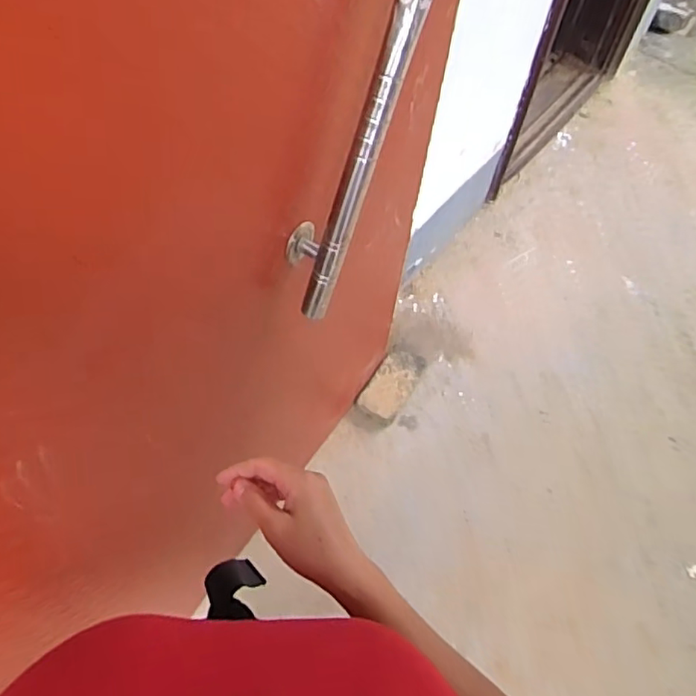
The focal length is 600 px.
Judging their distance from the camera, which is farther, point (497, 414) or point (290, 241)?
point (497, 414)

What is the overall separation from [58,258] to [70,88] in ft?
0.440

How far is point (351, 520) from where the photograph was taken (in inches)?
62.91

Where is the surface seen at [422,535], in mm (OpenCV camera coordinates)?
(199, 498, 1580)

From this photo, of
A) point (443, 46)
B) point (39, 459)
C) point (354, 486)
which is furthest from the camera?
point (354, 486)

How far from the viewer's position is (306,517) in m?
0.469

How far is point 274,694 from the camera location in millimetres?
287

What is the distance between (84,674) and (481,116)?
1.801 metres

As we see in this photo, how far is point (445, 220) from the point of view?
196.0 cm

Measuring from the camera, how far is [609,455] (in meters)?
1.722

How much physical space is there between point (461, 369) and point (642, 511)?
0.643m

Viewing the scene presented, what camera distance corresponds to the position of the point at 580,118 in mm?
2581

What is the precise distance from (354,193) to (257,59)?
0.215m

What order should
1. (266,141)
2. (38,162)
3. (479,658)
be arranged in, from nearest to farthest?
1. (38,162)
2. (266,141)
3. (479,658)

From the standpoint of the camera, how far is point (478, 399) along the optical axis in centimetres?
181.1

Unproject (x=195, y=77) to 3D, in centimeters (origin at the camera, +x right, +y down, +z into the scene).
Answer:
(-14.0, -24.9, 54.7)

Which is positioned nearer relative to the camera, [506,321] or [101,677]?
[101,677]

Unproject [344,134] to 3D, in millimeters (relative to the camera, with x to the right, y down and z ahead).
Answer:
(-4, -286, 797)

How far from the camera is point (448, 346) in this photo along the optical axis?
1911 mm

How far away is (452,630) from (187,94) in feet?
4.517

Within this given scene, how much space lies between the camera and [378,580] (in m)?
0.467

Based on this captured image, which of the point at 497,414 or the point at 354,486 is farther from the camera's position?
the point at 497,414

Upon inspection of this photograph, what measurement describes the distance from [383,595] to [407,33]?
0.578m
